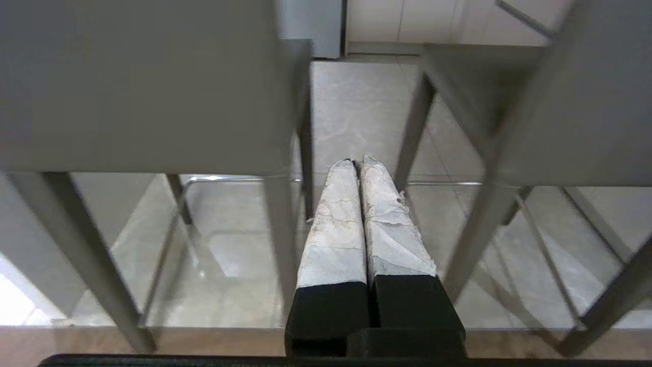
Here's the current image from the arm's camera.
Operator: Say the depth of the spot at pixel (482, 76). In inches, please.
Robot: 22.4
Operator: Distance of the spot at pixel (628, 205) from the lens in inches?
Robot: 34.8
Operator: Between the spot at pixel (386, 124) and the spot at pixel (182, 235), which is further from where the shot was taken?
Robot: spot at pixel (386, 124)
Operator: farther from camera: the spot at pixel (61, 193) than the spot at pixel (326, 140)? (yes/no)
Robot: no
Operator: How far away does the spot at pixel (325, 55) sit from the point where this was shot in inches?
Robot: 79.5
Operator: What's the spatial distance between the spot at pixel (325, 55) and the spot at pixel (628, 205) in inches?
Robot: 64.4
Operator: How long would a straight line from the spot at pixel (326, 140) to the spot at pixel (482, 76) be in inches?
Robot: 34.4
